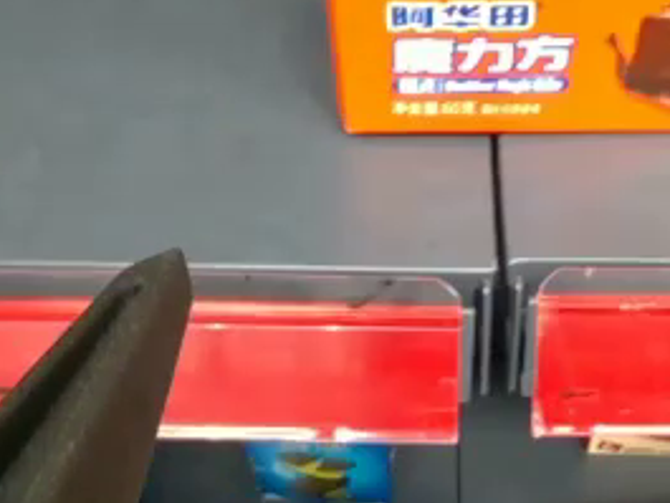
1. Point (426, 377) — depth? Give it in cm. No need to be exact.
23
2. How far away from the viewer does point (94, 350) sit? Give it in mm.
103
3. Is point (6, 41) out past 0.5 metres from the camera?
No.
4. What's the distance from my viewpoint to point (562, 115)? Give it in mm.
244
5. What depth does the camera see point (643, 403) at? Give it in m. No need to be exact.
0.22
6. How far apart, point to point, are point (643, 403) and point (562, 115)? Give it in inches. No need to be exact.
4
